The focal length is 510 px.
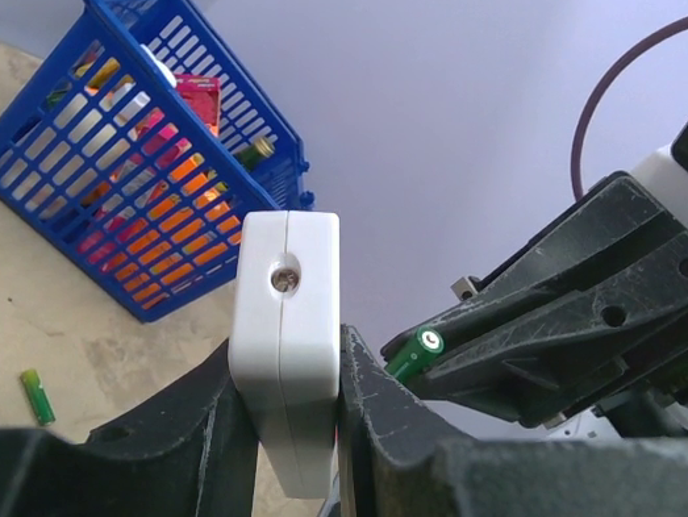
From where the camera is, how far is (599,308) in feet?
0.63

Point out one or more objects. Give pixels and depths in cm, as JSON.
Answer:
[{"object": "remote control", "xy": [283, 315], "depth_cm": 9.2}]

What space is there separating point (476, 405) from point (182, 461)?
0.557 feet

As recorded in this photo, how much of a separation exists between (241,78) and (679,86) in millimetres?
621

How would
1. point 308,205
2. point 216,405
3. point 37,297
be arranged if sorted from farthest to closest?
point 308,205, point 37,297, point 216,405

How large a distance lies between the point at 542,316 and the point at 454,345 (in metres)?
0.03

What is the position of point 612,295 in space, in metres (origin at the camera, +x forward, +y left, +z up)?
(0.192, -0.099, -0.014)

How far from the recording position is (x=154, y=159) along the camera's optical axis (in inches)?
17.31

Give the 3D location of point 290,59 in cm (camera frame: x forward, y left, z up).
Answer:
(83.1, 8.9, 32.5)

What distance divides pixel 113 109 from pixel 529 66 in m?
0.60

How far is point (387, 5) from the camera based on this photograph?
794mm

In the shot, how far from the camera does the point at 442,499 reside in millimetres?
35

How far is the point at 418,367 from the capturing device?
175 millimetres

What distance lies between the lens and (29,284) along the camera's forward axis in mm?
434

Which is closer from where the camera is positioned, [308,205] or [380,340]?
[308,205]

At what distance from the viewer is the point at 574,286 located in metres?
0.20

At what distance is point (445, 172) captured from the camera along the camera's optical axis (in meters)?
0.79

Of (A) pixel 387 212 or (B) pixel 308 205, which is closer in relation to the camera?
(B) pixel 308 205
